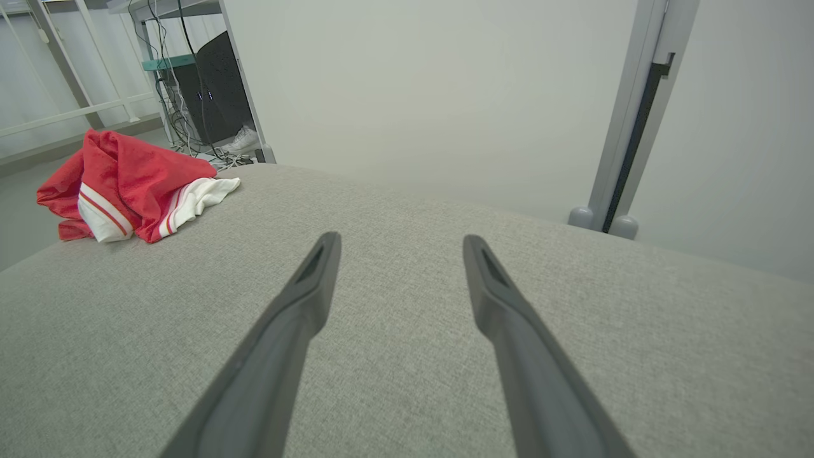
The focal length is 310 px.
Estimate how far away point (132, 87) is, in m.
2.369
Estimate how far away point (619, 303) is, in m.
0.222
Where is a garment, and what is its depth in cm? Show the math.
Location: (127, 179)
Edges: (136, 235), (141, 140)
Size in the image = √((141 − 136)² + (235 − 140)²) = 95 px
Physical size ≈ 11.6 cm
Distance from the camera = focal length × physical size / size in the image = 310 × 11.6 / 95 = 37.9 cm
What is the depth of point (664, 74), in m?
0.421
